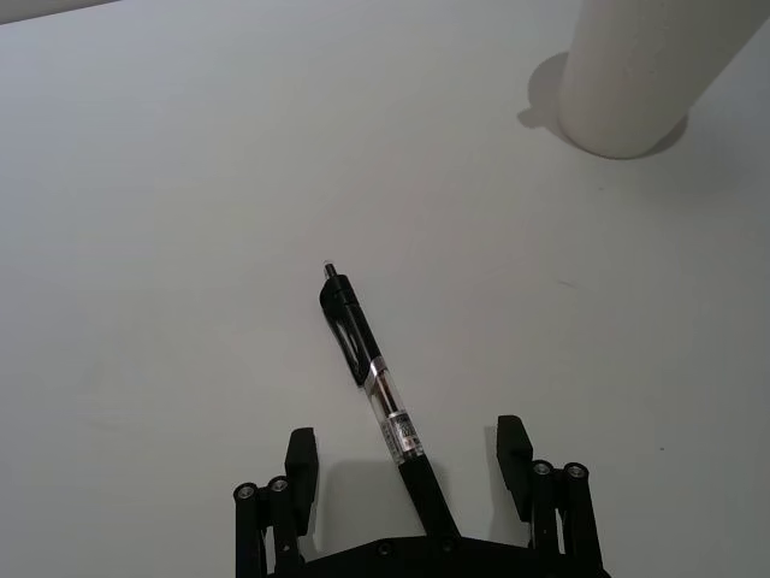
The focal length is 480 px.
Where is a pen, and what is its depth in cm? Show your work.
Position in the image: (341, 306)
Edges: (372, 407), (398, 396)
Span in pixels = √((398 − 372)² + (407 − 396)²) = 28 px
True span ≈ 1.1 cm
Depth = focal length × true span ÷ span in pixels = 480 × 1.1 ÷ 28 = 18.9 cm
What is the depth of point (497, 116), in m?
0.268
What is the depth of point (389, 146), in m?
0.254
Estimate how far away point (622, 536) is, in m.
0.170
